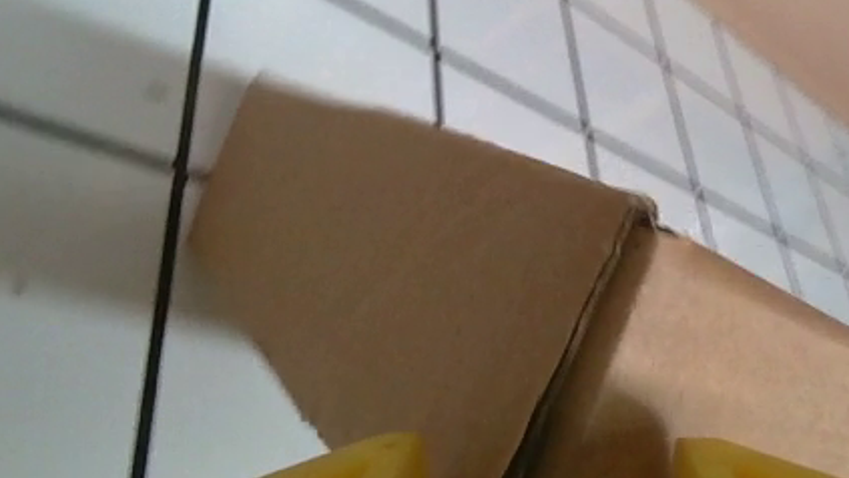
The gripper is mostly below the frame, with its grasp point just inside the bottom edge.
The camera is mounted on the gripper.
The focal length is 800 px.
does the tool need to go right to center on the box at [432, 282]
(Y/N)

N

